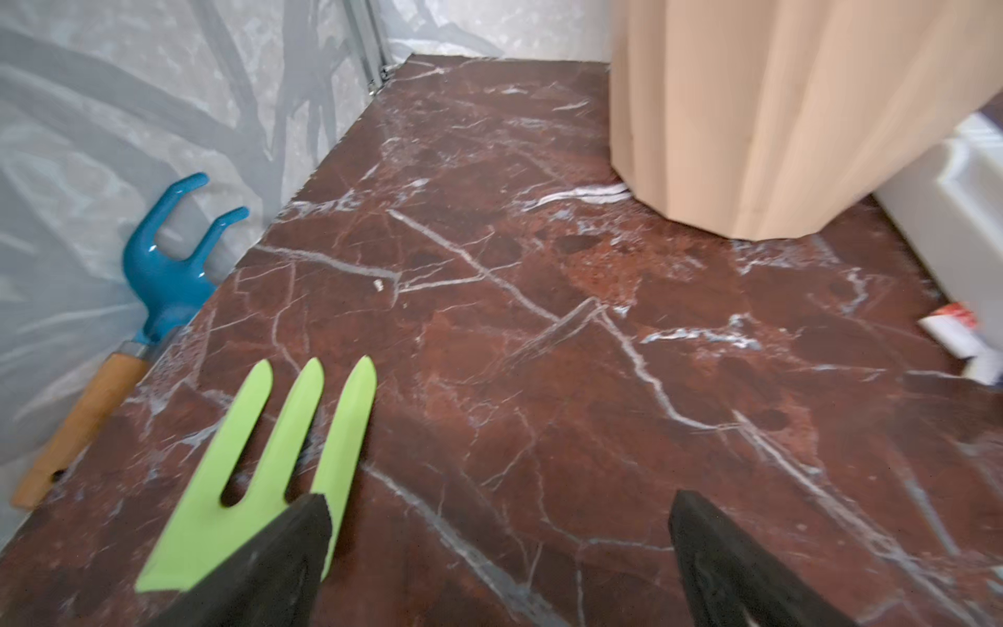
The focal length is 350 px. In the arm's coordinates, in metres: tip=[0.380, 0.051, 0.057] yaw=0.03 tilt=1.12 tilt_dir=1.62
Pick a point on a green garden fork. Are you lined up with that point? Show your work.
Green garden fork: pixel (207, 530)
Going straight down, the gripper lands at: (507, 535)
Offset right in the picture ≈ -0.113 m
Offset up in the picture ≈ 0.001 m
Picture right, in the arm's axes = (cos(yaw), sin(yaw)) = (cos(0.03), sin(0.03)) = (1.000, 0.030)
Picture up, in the arm's axes = (-sin(yaw), cos(yaw)) = (-0.030, 1.000)
Move = offset right · picture right + offset up · picture up = -0.113 · (1.000, 0.030) + 0.001 · (-0.030, 1.000) = (-0.113, -0.002) m
New position = tip + move = (0.380, 0.051) + (-0.113, -0.002) = (0.267, 0.049) m
Distance to move = √((-0.113)² + (-0.002)²) = 0.113 m
Lined up (within 0.02 m)? 0.113 ≥ 0.02, so no
